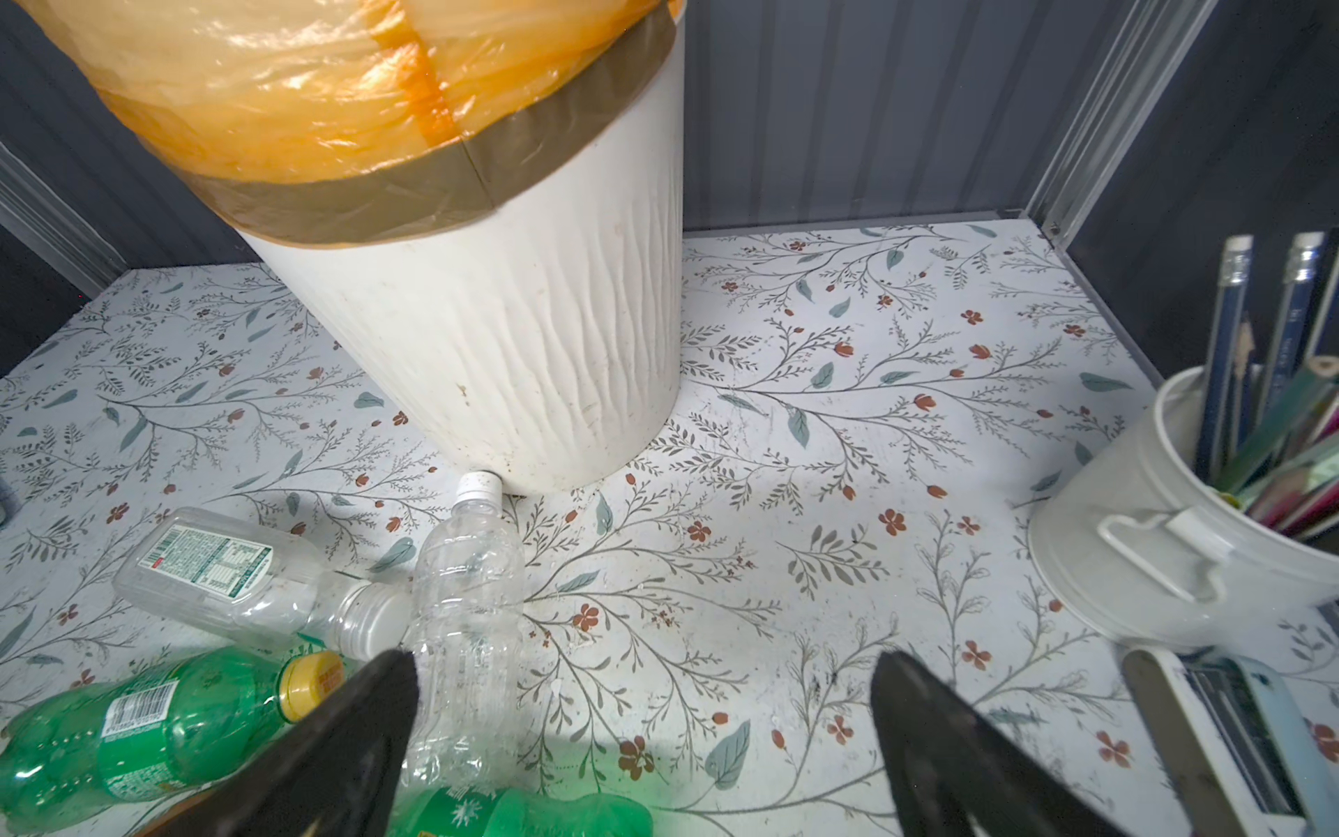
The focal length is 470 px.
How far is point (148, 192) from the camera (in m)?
0.576
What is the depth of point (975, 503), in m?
0.311
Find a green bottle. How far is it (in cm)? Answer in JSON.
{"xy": [137, 739], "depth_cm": 22.8}
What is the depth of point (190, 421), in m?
0.442
